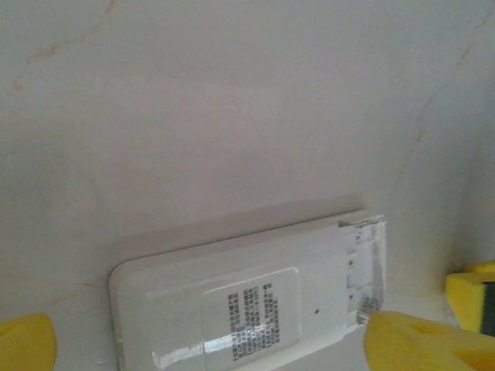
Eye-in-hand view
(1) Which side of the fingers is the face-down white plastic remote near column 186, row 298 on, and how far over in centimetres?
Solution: left 0.7 centimetres
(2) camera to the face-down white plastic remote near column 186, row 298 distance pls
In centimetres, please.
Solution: roughly 11.7 centimetres
